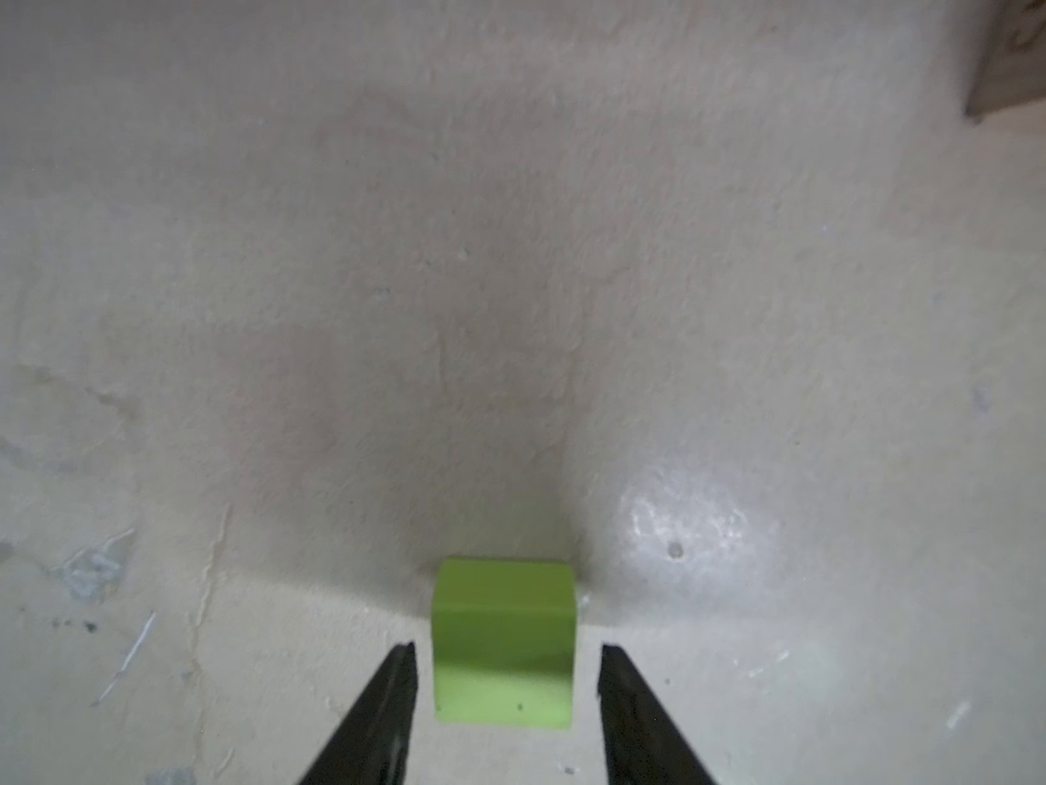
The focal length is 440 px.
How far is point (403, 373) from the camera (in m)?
0.093
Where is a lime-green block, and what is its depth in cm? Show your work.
Position in the image: (504, 606)
Edge pixels: (432, 639), (574, 646)
Span in the image = sqrt((574 - 432)^2 + (646 - 639)^2) = 142 px
Actual span ≈ 2.9 cm
Distance = focal length * actual span / span in the image = 440 * 2.9 / 142 = 9.0 cm
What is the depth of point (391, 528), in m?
0.103
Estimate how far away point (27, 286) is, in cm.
9.2
